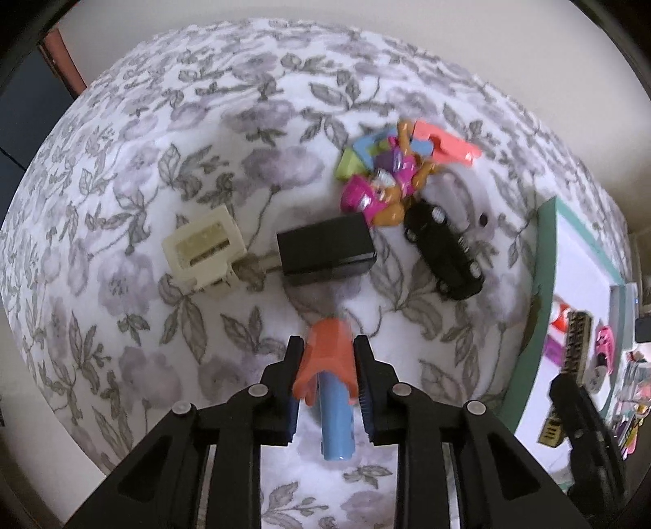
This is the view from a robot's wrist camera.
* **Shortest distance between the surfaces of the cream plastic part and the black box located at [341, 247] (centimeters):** 2.4
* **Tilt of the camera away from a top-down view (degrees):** 15
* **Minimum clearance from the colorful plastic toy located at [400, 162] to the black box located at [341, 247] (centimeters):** 4.1
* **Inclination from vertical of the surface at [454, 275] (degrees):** 13
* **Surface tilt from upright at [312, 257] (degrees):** 86
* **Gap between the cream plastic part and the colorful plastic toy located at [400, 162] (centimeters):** 10.0
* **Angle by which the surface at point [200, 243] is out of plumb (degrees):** 19
